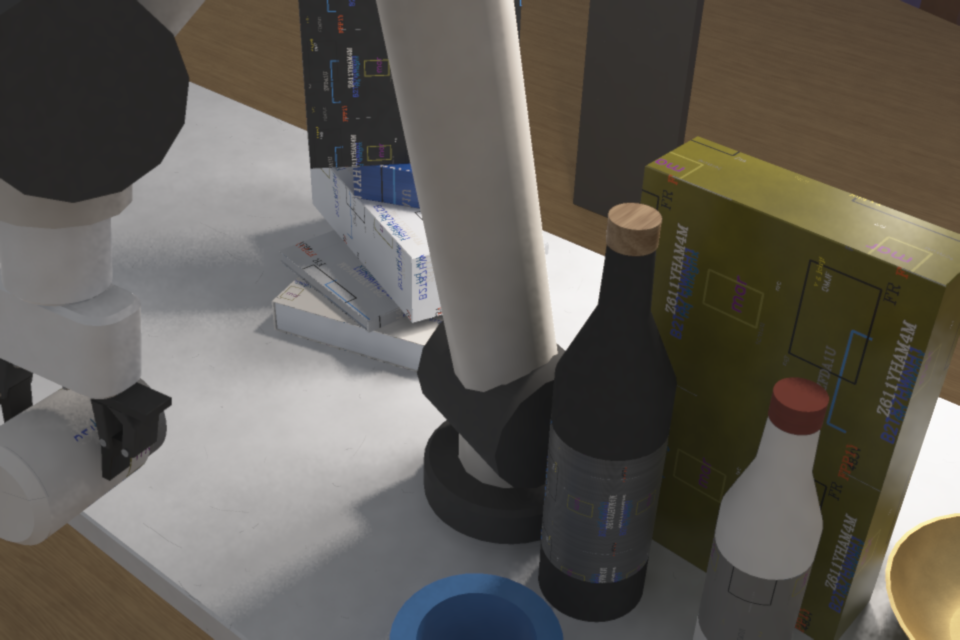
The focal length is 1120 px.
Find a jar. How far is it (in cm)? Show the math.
Pixel: (54, 466)
Opposite edges: (31, 406), (99, 497)
Span in the image = √((99 − 31)² + (497 − 406)²) = 114 px
Physical span ≈ 6.2 cm
Depth = focal length × physical span / span in the image = 1120 × 6.2 / 114 = 60.9 cm
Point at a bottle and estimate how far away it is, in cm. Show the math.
Pixel: (608, 435)
Opposite edges: (552, 403), (670, 421)
Span in the image = √((670 − 552)² + (421 − 403)²) = 119 px
Physical span ≈ 7.4 cm
Depth = focal length × physical span / span in the image = 1120 × 7.4 / 119 = 69.6 cm
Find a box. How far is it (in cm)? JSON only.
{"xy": [799, 310], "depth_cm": 66.1}
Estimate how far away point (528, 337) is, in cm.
75.0
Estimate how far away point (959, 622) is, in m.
0.780
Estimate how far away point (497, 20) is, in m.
0.607
